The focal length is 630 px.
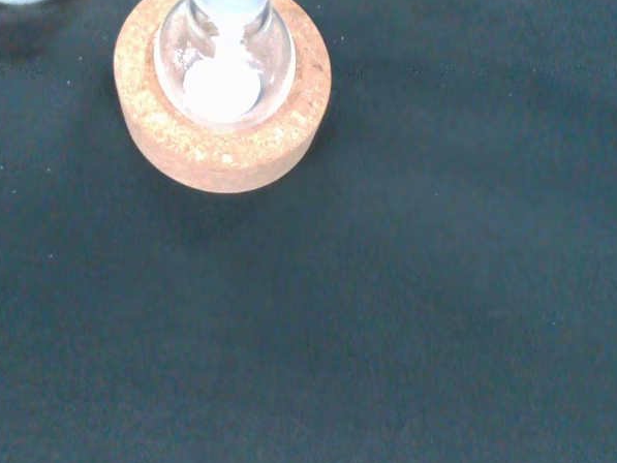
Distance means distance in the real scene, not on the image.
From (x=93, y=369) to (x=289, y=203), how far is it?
0.09 metres

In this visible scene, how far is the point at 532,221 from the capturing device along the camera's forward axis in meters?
0.27

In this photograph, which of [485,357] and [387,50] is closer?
[485,357]

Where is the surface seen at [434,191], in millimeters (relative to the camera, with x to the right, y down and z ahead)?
(52, -17, 262)

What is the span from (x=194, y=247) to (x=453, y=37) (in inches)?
5.87

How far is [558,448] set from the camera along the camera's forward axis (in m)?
0.24

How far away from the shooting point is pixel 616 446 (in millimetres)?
247

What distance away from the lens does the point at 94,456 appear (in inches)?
8.45

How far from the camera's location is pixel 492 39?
28.7cm

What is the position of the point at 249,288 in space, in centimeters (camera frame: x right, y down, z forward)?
(-2.2, 2.2, 23.9)

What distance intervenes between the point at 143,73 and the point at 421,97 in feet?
0.39

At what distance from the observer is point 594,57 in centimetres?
29.4

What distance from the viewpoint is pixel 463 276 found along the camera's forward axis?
255 millimetres

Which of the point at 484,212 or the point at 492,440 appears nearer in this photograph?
the point at 492,440

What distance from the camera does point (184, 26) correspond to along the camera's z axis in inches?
8.13

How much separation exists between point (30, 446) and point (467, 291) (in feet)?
0.55

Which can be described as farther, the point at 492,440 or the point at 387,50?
the point at 387,50
